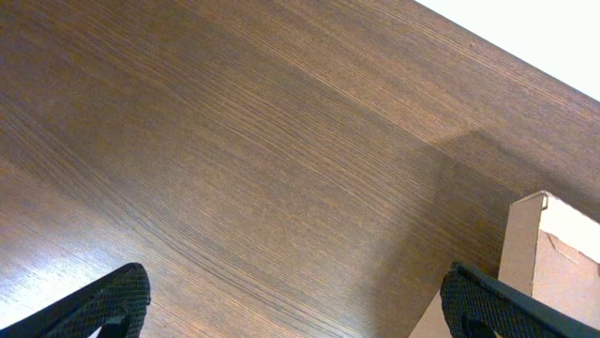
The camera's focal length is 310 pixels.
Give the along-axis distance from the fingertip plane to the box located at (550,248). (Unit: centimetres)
18.1 centimetres
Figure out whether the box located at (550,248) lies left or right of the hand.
right
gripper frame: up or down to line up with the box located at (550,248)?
down
